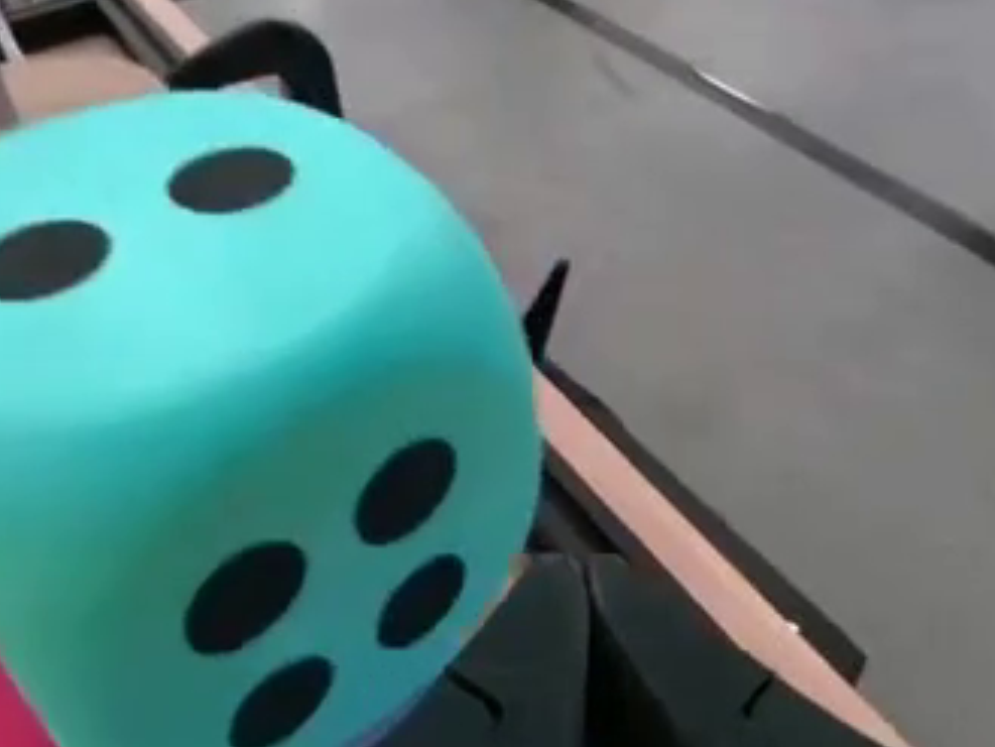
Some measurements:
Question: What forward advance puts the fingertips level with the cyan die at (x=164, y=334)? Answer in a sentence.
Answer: Moving straight along its axis, the tool tip reaches the level of the cyan die at (x=164, y=334) after 0.013 m.

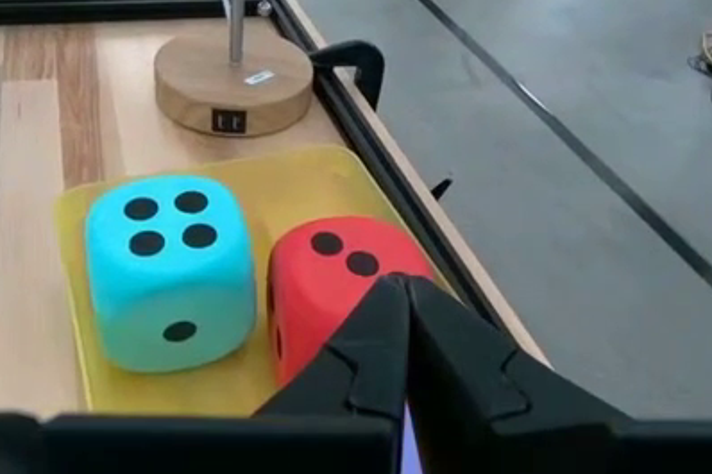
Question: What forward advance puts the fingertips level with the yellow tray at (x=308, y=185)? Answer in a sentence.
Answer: Moving straight along its axis, the tool tip reaches the level of the yellow tray at (x=308, y=185) after 0.323 m.

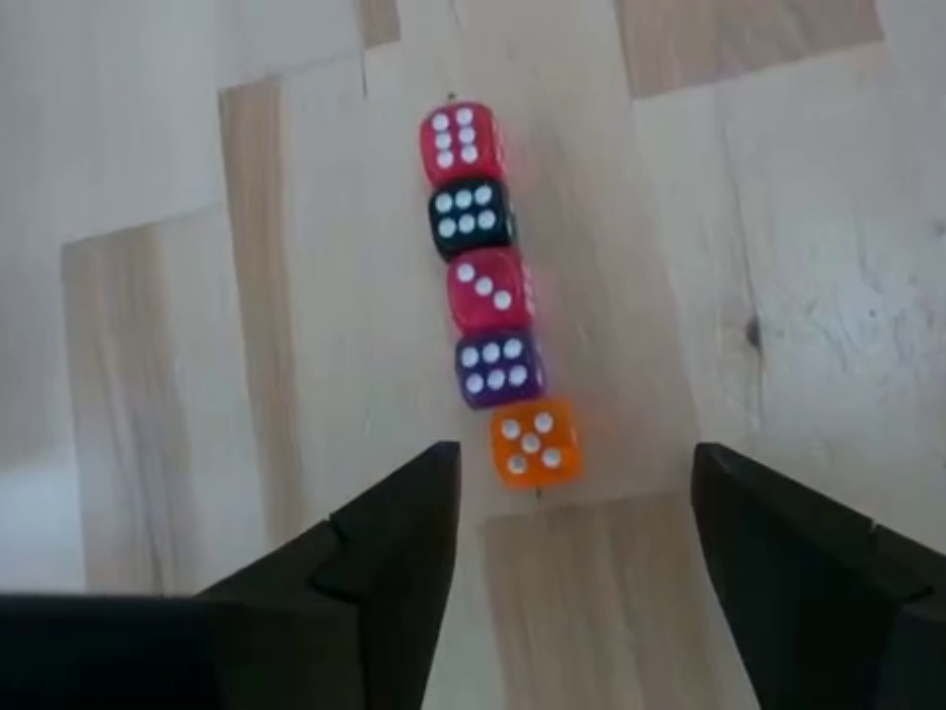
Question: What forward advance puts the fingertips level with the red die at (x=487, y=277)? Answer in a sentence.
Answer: Moving straight along its axis, the tool tip reaches the level of the red die at (x=487, y=277) after 0.015 m.

